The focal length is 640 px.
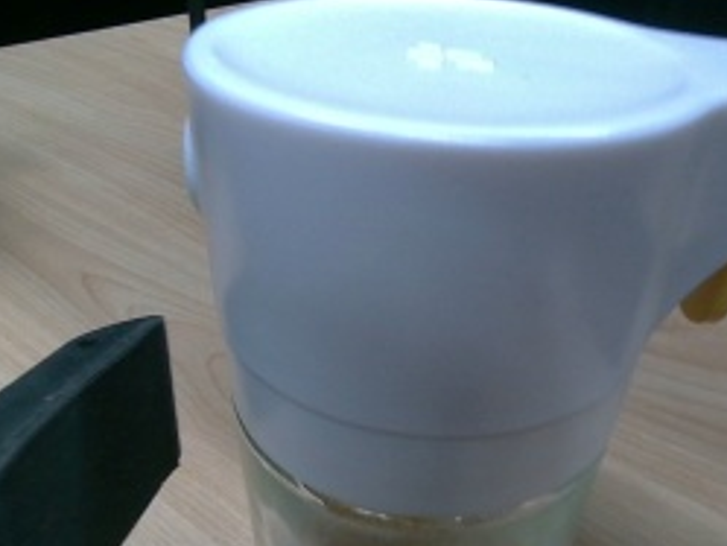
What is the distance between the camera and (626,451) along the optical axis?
0.572 feet

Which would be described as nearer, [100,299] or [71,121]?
[100,299]

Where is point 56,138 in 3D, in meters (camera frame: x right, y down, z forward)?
(-0.157, -0.069, 0.344)

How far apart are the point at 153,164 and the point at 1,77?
0.560ft

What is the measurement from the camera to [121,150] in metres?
0.336

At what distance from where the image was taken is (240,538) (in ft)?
0.491

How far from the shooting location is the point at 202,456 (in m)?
0.170

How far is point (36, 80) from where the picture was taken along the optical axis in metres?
0.419

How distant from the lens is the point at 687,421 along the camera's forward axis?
7.26 inches

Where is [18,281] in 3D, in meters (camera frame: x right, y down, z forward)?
(-0.121, 0.003, 0.235)

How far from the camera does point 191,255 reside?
253mm

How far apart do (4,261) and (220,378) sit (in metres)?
0.107

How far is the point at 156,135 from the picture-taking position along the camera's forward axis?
1.153 feet

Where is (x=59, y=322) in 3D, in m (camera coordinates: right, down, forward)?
(-0.099, 0.017, 0.217)

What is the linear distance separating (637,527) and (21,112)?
37.1 centimetres

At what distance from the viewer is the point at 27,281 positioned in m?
0.235

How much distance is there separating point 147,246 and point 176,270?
0.023 m
